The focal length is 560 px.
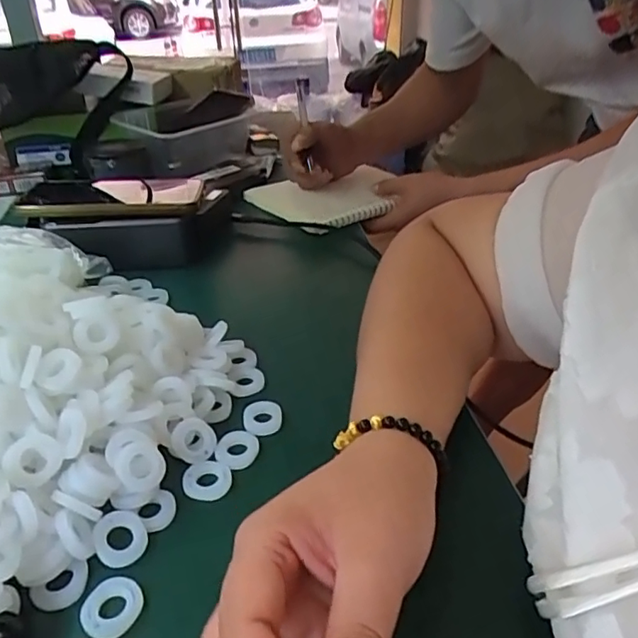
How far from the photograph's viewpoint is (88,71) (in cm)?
70.5

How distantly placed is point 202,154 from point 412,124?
285 millimetres

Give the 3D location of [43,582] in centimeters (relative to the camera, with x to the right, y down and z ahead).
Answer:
(-12.9, 12.4, 26.1)

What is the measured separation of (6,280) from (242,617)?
0.890 feet

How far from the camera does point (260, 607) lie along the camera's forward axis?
17.6 cm

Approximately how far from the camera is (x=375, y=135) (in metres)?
0.72

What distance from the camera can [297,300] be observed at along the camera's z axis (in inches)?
21.24

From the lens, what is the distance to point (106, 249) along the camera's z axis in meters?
0.53

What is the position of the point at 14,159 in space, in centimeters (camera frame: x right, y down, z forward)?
(-39.4, -20.6, 72.1)

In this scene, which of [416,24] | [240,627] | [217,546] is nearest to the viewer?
[240,627]

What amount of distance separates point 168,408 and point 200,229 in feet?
0.87

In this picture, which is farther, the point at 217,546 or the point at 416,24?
the point at 416,24

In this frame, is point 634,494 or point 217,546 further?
point 217,546

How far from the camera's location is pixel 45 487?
284 mm

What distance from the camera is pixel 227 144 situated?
74.9cm

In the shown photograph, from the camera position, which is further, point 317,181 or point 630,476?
point 317,181

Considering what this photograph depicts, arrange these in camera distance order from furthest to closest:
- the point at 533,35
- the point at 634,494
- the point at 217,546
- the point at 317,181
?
the point at 317,181
the point at 533,35
the point at 217,546
the point at 634,494

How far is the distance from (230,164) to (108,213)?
24.0 cm

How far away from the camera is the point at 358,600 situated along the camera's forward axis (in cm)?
18.7

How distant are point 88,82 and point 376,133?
379mm

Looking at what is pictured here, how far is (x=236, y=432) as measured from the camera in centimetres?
34.7

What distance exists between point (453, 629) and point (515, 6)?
53.5 cm

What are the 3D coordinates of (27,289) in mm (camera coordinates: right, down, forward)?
(-185, -19, 352)
